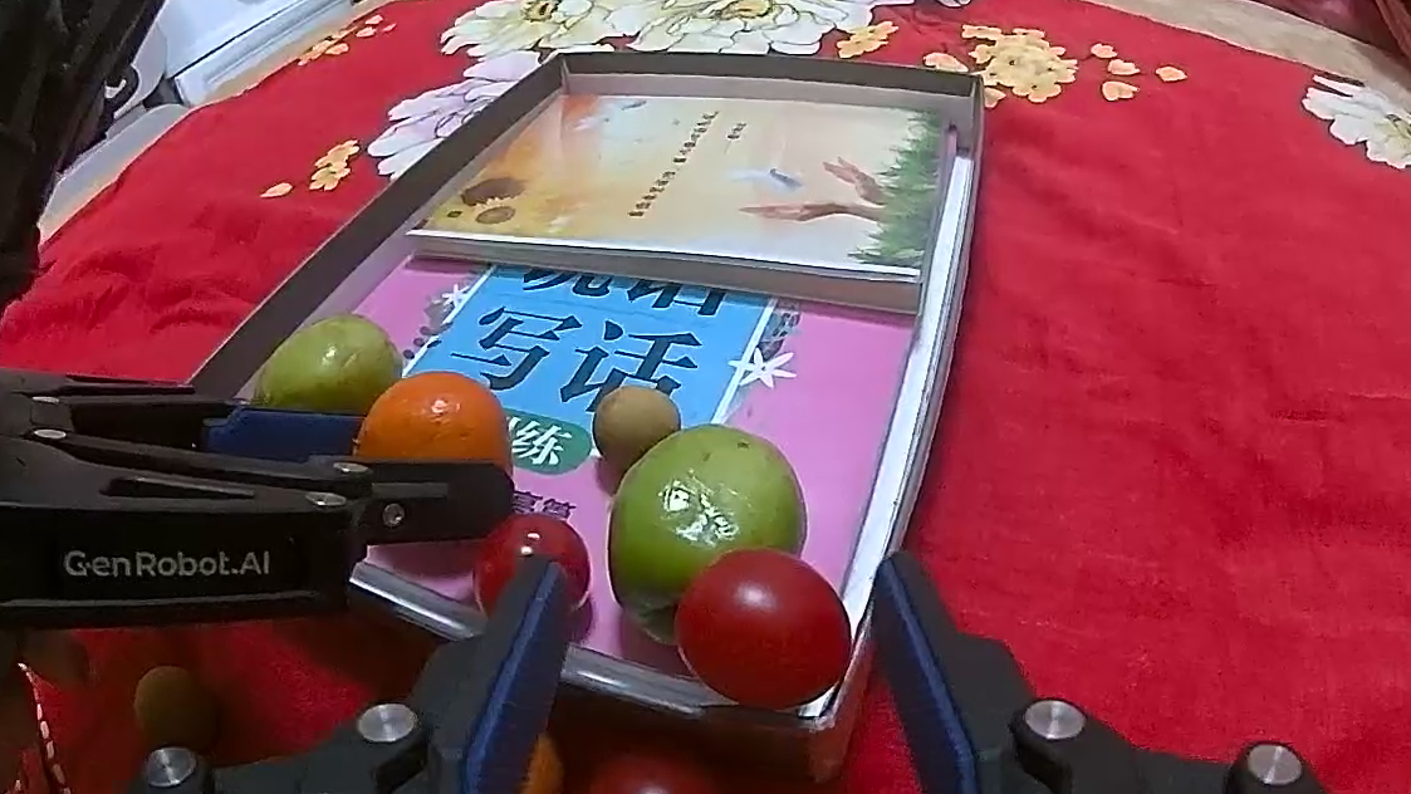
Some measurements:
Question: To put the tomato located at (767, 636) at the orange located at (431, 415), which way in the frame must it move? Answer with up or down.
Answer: up

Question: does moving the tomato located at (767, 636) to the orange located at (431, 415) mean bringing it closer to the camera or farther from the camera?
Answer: farther

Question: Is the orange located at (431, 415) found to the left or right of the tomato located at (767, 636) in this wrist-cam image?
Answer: left

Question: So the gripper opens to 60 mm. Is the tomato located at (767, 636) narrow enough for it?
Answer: yes

